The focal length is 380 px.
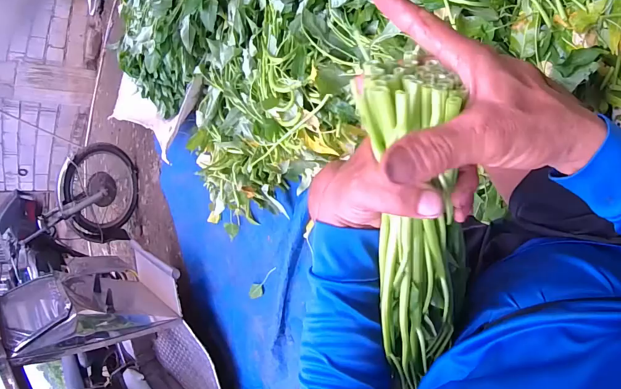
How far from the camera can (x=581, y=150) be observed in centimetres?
19.6

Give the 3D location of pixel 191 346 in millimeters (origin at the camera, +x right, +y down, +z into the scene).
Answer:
(-569, 656, 1530)

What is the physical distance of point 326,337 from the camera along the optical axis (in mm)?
358

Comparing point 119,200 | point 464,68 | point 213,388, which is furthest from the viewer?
point 119,200

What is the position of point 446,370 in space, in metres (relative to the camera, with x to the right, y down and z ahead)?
(0.116, 0.174, 0.325)

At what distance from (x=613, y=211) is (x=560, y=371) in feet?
0.430

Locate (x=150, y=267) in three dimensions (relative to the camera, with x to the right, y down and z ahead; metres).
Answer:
(-0.746, 0.337, 1.597)

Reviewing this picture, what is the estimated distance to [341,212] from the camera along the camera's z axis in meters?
0.317

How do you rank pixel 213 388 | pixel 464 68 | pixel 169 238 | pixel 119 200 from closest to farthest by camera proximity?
pixel 464 68 < pixel 213 388 < pixel 169 238 < pixel 119 200

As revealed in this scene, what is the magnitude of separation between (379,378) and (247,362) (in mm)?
1275

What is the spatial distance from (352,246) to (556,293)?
0.203 m

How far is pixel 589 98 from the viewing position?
53.5 cm

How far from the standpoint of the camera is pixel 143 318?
1515 mm

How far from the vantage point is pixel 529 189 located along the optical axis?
16.19 inches

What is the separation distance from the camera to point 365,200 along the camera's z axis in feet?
0.911

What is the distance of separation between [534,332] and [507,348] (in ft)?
0.095

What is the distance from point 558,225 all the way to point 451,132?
0.278 m

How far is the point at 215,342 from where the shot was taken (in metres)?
1.662

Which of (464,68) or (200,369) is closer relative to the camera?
(464,68)

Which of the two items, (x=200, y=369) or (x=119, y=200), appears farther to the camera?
(x=119, y=200)

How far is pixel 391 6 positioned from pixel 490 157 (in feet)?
0.438

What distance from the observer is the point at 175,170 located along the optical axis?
1747mm
